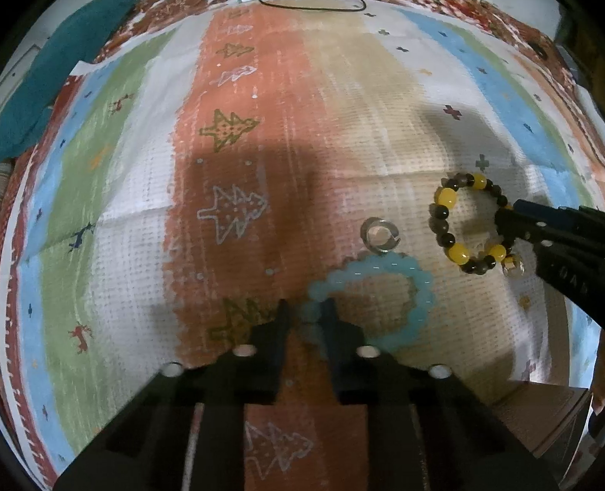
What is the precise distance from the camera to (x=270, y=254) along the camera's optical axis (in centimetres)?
12.2

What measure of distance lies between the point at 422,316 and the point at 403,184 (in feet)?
0.261

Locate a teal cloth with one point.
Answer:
(51, 74)

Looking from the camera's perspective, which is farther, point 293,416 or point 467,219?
point 467,219

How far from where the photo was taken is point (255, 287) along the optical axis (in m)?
0.116

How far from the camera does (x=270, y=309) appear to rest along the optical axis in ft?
0.371

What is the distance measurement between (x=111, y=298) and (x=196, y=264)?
68 millimetres

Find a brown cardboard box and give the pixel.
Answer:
(539,411)

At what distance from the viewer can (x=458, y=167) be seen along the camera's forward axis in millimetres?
138

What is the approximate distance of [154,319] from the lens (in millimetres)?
108

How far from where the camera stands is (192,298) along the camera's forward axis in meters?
0.112

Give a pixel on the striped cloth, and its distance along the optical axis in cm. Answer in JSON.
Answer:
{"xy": [121, 235], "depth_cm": 12.2}

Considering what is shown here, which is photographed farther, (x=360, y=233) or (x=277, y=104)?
(x=277, y=104)

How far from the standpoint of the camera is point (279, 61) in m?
0.170

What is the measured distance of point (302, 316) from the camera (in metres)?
0.113

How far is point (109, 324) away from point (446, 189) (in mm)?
232

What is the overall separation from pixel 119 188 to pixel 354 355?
0.184 meters

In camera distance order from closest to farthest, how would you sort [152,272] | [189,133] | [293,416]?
[293,416], [152,272], [189,133]

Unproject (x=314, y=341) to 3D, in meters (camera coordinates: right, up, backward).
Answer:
(0.006, -0.047, -0.108)

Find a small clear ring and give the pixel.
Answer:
(380, 235)

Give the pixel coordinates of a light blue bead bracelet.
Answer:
(417, 297)

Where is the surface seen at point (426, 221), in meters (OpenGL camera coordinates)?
(0.075, 0.015, -0.128)
